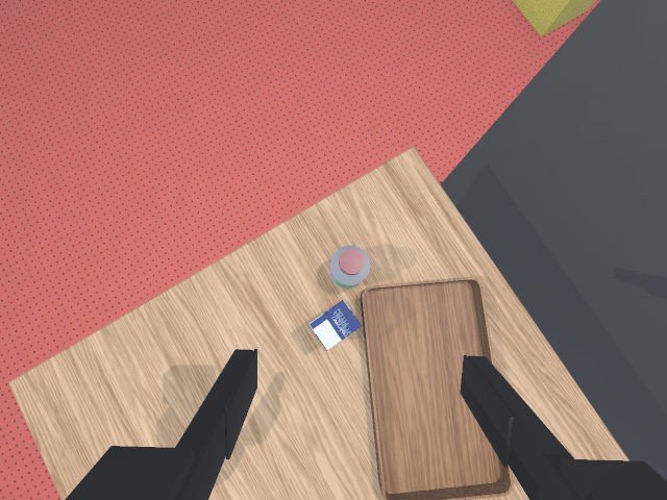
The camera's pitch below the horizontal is 80°.
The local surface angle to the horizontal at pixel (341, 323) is 0°.
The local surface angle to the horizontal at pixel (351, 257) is 0°.
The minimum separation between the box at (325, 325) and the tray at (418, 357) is 1.1 cm.
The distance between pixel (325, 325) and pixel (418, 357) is 17.4 cm.
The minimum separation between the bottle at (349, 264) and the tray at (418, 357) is 1.0 cm.
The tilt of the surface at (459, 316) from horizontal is 0°.
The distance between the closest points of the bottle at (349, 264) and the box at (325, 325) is 2.0 cm.
